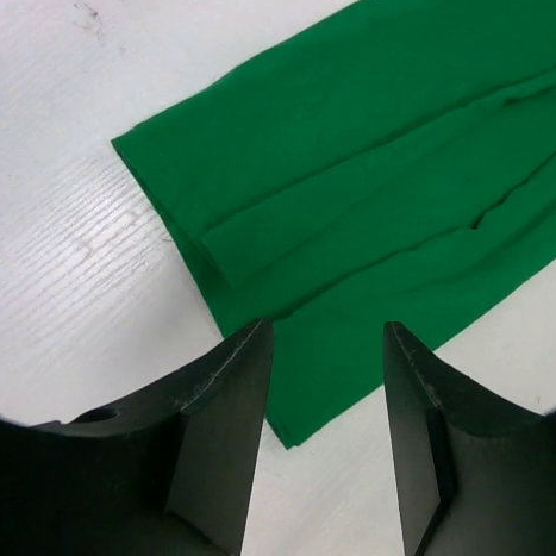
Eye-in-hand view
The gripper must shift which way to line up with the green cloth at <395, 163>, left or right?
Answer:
Right.
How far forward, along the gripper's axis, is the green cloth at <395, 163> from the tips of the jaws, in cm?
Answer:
17.1 centimetres.
